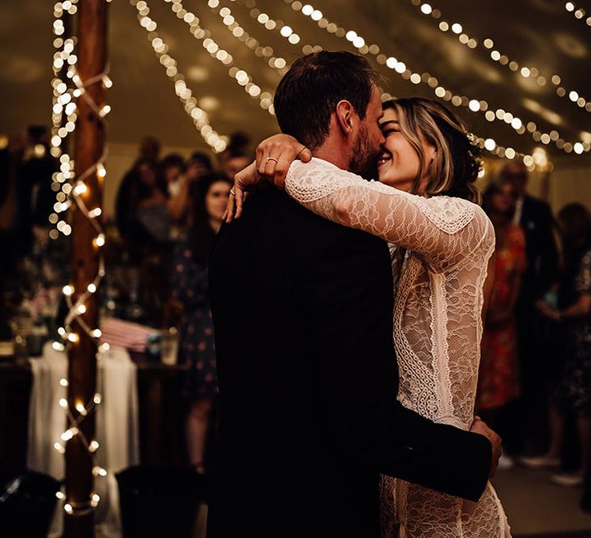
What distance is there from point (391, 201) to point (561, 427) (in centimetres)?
380

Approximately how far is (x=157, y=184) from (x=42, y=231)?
1.00m

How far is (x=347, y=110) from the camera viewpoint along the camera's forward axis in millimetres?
1451

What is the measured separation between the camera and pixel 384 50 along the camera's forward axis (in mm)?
5065

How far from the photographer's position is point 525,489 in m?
4.29

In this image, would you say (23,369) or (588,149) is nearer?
(23,369)

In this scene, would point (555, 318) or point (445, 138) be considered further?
point (555, 318)

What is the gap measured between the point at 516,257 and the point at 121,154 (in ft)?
19.9

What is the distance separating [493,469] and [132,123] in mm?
7747

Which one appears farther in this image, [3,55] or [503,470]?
[3,55]

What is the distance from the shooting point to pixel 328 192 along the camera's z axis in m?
1.33

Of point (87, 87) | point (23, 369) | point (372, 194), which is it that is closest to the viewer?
point (372, 194)

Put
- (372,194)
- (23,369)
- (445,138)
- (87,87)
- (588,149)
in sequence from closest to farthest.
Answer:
(372,194) < (445,138) < (87,87) < (23,369) < (588,149)

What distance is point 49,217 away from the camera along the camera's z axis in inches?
245

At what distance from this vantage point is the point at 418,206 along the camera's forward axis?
4.58ft

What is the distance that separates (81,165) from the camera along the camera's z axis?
9.30 ft

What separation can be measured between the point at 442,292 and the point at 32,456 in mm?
2415

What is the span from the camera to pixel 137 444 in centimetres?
346

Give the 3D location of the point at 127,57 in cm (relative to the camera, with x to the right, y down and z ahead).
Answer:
(-151, -191, 702)

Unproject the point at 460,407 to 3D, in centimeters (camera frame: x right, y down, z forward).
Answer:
(33, 27, 154)

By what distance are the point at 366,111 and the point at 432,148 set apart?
214 millimetres

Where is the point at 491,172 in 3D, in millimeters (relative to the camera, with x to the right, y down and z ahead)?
(1886, -925, 7490)

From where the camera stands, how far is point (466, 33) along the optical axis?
4.28m
